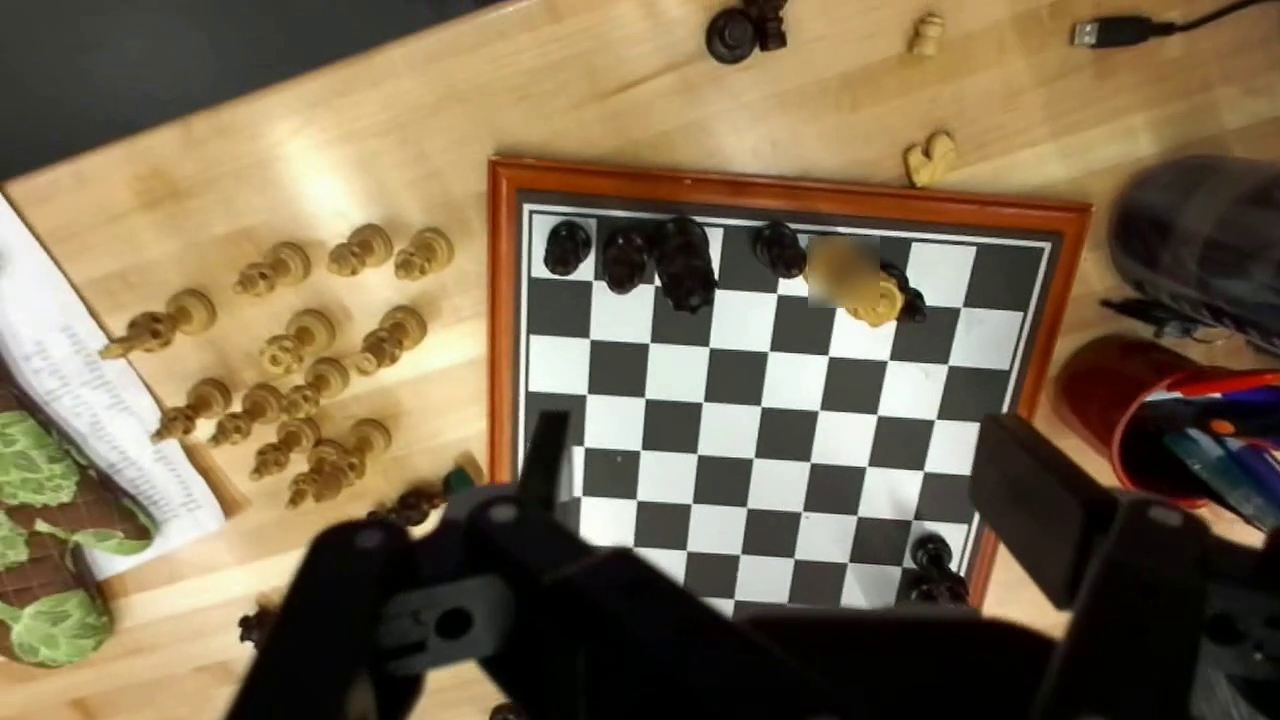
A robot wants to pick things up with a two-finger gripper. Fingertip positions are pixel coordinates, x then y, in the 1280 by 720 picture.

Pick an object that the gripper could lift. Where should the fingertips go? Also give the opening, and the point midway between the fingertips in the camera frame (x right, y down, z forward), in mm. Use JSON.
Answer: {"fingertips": [[642, 283], [731, 261]], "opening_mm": 48, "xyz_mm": [24, -46, 383]}

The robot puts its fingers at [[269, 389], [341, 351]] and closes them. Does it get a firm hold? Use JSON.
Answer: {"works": false, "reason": "blocked"}

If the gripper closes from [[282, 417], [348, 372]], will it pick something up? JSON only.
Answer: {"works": true}

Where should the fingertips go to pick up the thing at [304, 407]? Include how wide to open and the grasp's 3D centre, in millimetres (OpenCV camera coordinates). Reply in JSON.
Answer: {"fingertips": [[276, 410], [348, 372]], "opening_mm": 58, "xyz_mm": [-216, 21, 482]}

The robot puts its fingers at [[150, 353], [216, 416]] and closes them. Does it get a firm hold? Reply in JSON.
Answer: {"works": false, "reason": "finger_hits_object"}

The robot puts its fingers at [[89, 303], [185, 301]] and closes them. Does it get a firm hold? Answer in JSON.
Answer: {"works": false, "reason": "slips"}

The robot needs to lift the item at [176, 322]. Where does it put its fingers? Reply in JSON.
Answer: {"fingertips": [[101, 302], [186, 368]]}

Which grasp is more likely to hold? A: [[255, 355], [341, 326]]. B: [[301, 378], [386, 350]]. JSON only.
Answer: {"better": "A", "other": "slips"}

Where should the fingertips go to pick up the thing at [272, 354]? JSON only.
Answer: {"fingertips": [[255, 361], [343, 324]]}

